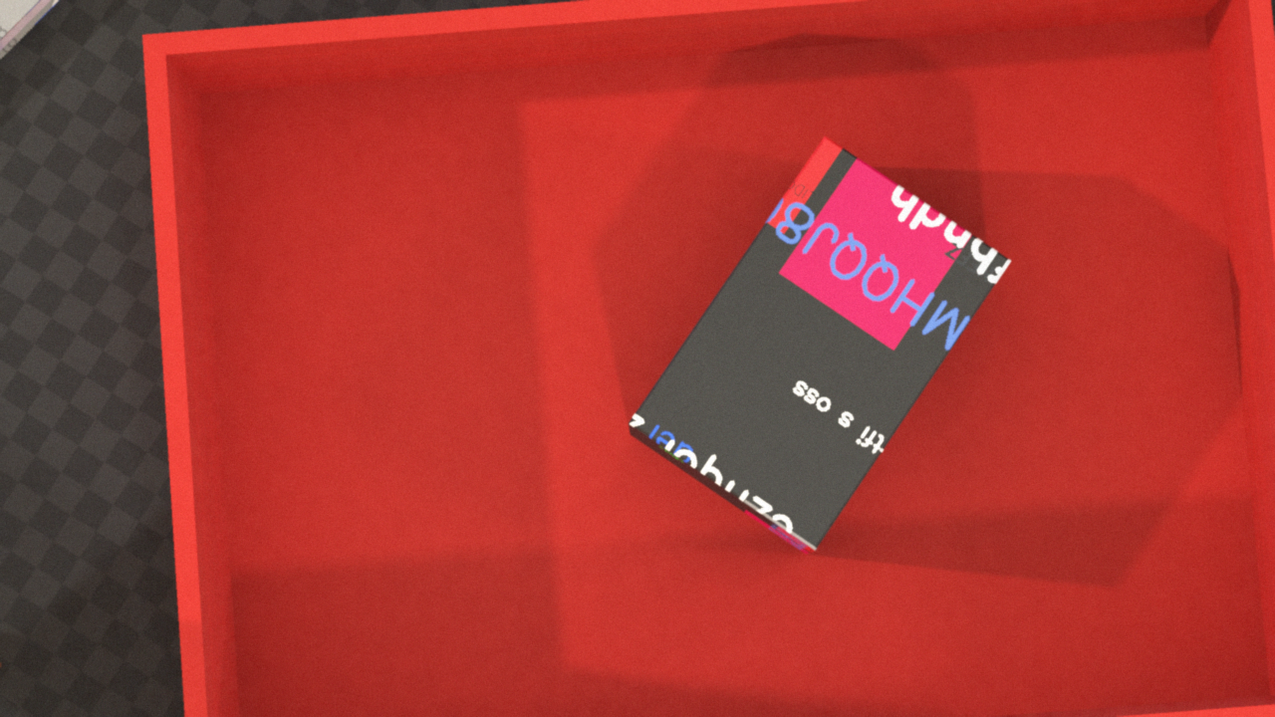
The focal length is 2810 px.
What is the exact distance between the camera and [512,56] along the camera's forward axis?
0.996m

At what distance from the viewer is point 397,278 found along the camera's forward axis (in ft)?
3.326

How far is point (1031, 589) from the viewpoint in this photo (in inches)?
39.46

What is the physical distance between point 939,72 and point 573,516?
208mm

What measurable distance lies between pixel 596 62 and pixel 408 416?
14.5 cm

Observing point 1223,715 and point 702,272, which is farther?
point 702,272

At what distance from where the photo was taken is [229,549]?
1.005 metres

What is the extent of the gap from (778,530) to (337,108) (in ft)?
0.731

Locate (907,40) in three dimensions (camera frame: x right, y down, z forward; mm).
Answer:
(98, -115, 1021)

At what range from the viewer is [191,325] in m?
0.960

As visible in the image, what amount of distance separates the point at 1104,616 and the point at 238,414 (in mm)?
317

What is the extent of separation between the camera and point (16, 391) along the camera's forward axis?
3.327 feet

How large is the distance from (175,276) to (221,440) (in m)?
0.087

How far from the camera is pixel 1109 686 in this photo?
0.999 metres

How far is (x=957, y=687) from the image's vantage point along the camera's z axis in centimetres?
99.9

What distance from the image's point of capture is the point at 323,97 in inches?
40.16

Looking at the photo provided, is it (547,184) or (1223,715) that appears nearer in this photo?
(1223,715)

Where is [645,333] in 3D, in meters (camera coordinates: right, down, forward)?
(0.003, -0.009, 1.011)

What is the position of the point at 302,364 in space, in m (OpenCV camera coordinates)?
(-0.120, 0.002, 1.011)

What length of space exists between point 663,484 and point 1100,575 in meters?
0.159
